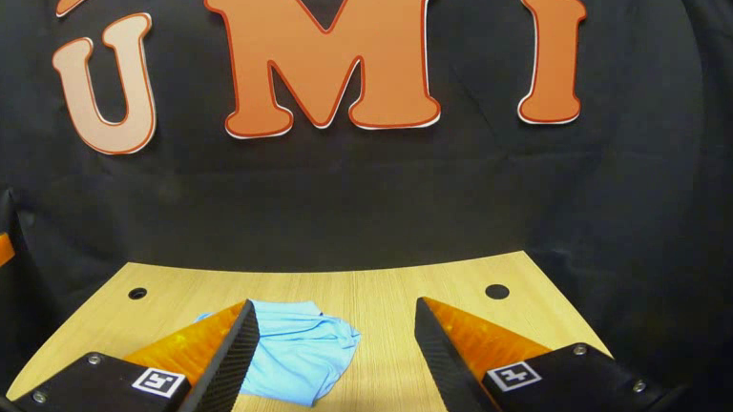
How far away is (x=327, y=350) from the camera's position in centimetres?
48.7

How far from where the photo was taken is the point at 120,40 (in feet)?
1.128

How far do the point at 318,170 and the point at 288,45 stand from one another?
26.1 centimetres

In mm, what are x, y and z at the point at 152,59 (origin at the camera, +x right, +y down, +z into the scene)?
(-381, -293, 387)

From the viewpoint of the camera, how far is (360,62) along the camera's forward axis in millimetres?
442

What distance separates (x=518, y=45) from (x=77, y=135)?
0.955 m

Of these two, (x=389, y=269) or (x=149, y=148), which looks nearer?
(x=149, y=148)

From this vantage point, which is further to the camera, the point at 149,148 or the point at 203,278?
the point at 203,278

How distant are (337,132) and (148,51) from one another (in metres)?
0.400

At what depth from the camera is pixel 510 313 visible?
52.3cm

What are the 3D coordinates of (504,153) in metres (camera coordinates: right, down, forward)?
(0.279, -0.112, 0.560)

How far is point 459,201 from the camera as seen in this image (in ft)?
2.035

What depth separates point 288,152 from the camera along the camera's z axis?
1.738 feet

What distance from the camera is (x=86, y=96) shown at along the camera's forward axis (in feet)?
1.279

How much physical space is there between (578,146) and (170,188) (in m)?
0.909

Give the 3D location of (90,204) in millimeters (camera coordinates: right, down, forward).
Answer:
(-703, 22, 546)

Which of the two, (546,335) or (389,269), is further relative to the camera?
(389,269)

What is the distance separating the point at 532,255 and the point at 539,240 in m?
0.054

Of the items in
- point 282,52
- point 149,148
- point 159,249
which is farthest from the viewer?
point 159,249

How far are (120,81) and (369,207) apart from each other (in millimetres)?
585

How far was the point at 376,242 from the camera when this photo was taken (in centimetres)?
67.4

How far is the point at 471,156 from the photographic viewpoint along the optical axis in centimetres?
56.1

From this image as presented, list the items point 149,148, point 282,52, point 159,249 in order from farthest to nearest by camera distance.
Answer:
point 159,249 > point 149,148 > point 282,52
